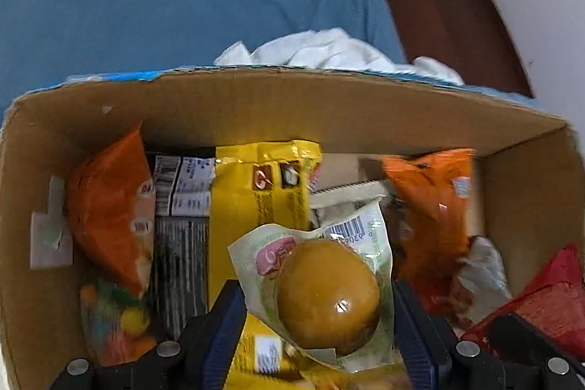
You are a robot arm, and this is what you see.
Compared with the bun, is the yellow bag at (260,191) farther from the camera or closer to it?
farther
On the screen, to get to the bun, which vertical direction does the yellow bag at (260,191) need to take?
down
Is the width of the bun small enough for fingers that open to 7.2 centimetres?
yes
